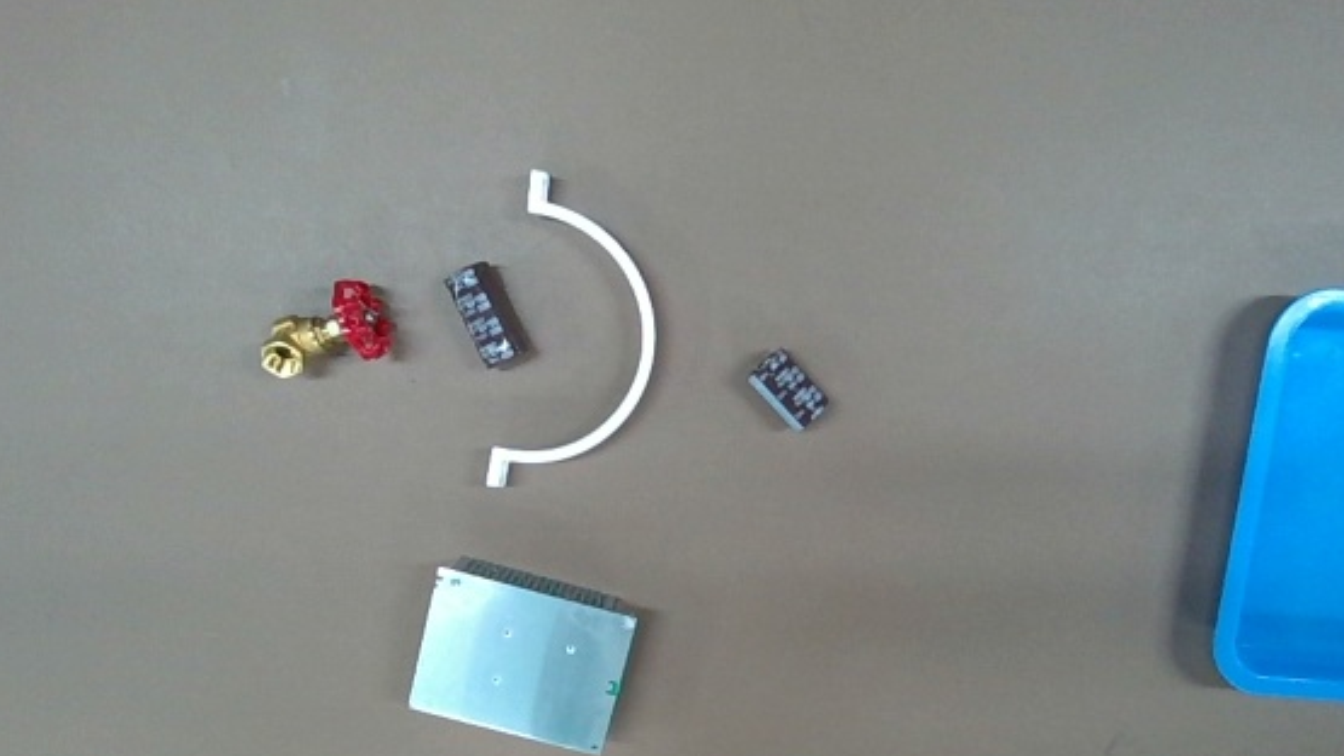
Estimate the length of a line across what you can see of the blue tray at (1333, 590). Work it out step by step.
Actual size ~ 26.2 cm
Opposite edges: (1329, 291), (1329, 696)
Size in pixels = 696 - 291 = 405 px
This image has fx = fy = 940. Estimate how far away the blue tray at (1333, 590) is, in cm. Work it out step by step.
Depth = focal length * actual size / size in pixels = 940 * 26.2 / 405 = 60.8 cm
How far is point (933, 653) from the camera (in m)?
0.641
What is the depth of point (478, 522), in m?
0.626
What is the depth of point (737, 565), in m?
0.630
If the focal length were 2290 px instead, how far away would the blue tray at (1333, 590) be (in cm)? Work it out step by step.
Depth = focal length * actual size / size in pixels = 2290 * 26.2 / 405 = 148.1 cm
